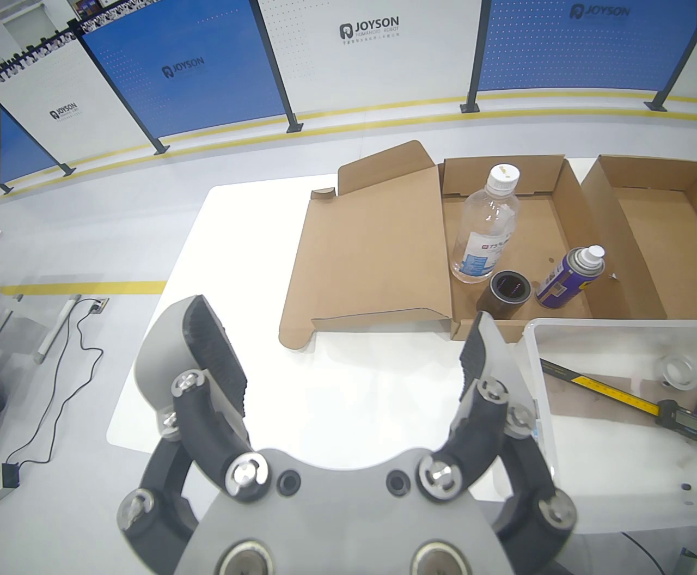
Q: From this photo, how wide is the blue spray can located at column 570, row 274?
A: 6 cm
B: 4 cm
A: B: 4 cm
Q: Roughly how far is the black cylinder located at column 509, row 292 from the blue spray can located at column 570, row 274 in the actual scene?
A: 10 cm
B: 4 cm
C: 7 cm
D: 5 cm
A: C: 7 cm
